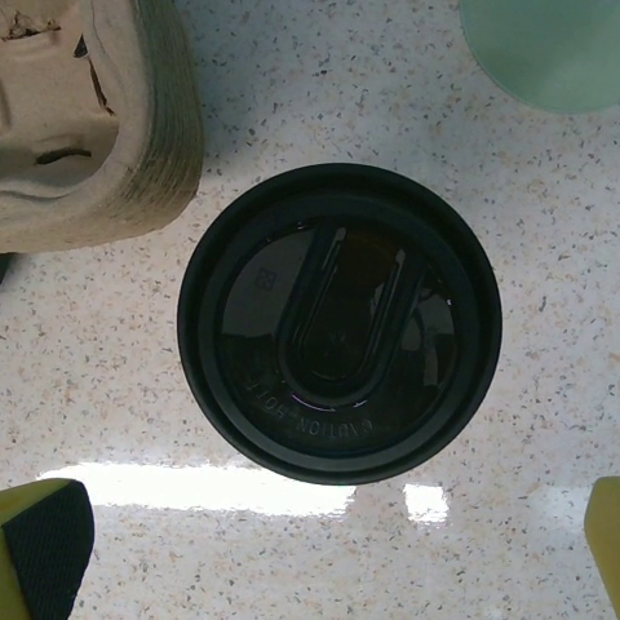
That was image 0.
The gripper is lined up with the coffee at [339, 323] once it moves 0.1 centimetres right and 1.5 centimetres up.
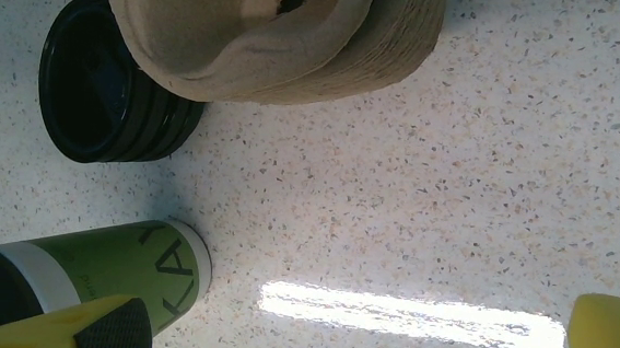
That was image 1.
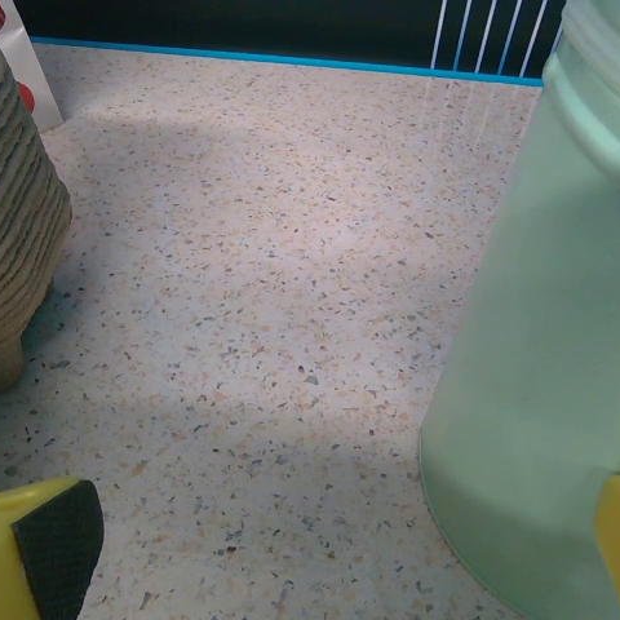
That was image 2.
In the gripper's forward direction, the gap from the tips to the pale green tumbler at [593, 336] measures 0.5 centimetres.
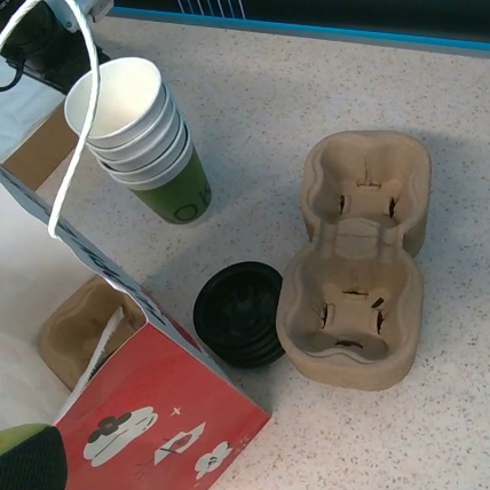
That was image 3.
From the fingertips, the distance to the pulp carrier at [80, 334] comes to 39.8 centimetres.
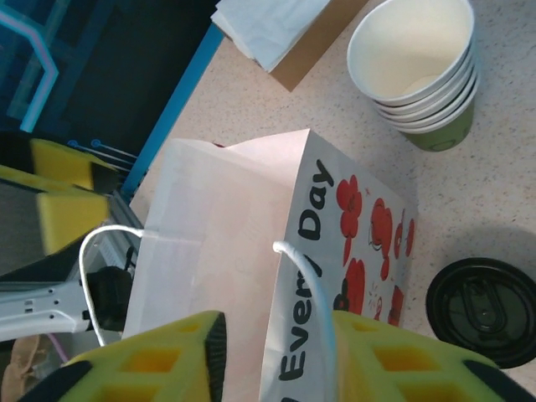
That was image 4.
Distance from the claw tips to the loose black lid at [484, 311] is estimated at 27.7 centimetres.
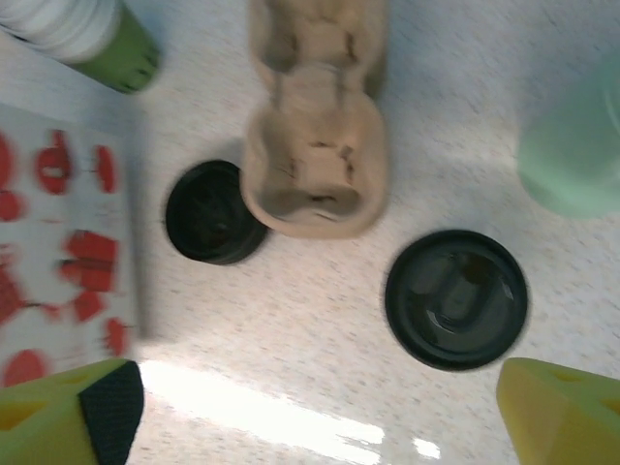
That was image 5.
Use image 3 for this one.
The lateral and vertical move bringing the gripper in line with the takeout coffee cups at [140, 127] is 11.1 centimetres left and 2.3 centimetres up.
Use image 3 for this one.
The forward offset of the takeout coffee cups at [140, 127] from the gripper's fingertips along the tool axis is 30.9 centimetres.
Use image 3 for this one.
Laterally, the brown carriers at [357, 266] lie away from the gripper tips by 6.3 centimetres right.
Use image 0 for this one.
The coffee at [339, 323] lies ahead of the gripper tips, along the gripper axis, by 4.4 centimetres.
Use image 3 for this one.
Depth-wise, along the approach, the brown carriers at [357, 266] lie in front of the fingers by 25.4 centimetres.
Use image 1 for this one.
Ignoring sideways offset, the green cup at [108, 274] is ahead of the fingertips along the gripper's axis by 8.9 centimetres.
